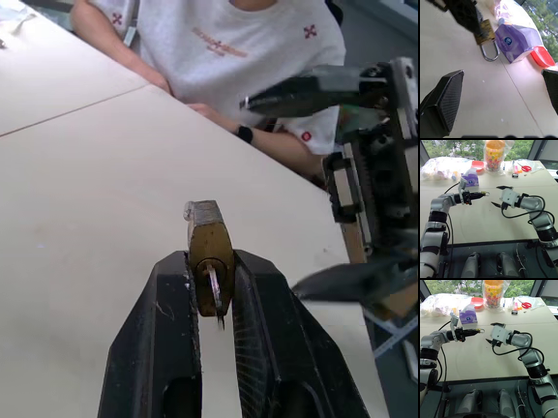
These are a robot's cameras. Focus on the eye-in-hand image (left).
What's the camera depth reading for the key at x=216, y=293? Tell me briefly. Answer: Somewhere near 9.0 cm.
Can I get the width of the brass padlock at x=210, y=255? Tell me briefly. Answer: Roughly 1.1 cm.
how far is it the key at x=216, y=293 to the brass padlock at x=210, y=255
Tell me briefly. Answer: roughly 1.0 cm
